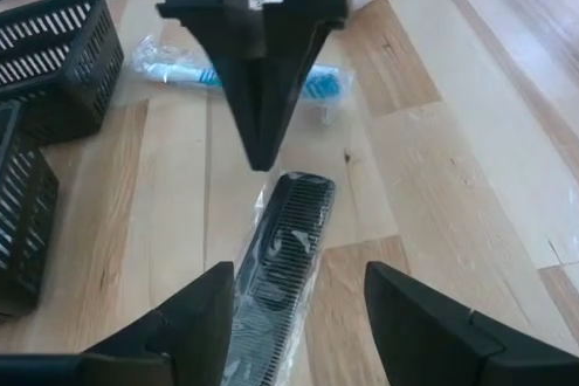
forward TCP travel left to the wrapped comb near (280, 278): 2 inches
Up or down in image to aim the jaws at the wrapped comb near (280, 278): down
